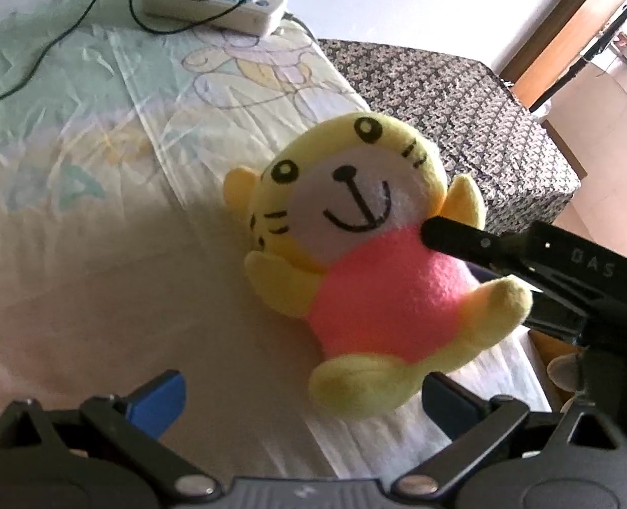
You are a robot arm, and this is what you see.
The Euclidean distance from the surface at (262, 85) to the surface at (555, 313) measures thirty-one centimetres.
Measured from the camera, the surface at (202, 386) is nineteen centimetres away.
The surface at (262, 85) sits thirty-three centimetres from the camera.
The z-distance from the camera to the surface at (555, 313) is eighteen centimetres.
